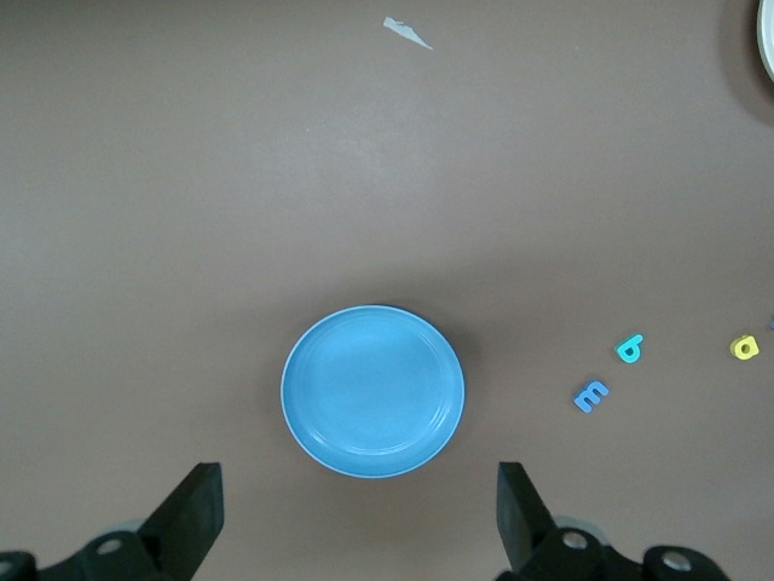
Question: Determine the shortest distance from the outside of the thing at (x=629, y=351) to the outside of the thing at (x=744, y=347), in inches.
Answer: 4

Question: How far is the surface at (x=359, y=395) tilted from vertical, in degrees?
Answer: 89

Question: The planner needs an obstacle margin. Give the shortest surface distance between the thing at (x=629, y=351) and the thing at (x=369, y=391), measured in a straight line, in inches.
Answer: 7

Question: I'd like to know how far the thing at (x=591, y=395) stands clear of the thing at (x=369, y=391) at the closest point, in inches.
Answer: 5

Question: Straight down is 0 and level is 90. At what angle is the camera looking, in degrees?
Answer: 10

